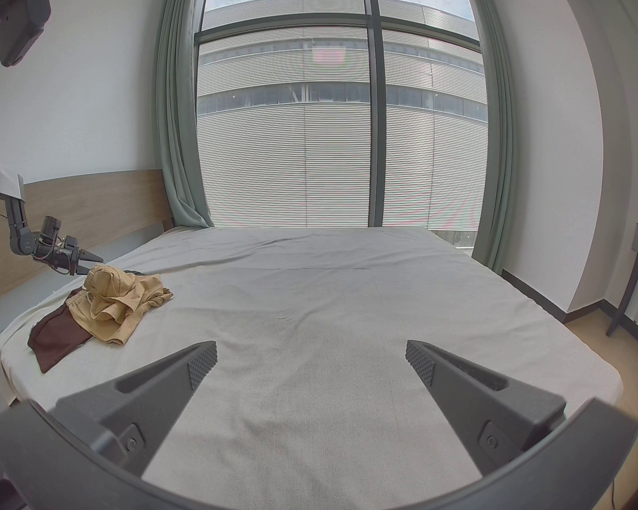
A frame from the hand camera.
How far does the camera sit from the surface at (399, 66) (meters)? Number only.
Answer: 1.09
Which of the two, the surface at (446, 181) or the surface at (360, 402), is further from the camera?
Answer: surface at (446, 181)
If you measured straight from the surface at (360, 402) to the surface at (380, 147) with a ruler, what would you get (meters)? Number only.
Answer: 1.44
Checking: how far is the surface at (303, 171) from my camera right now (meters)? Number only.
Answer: 1.44
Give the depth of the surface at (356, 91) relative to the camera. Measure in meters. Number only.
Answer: 1.25
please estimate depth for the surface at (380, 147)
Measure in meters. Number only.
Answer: 1.28
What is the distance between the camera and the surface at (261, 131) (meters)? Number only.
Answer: 1.31
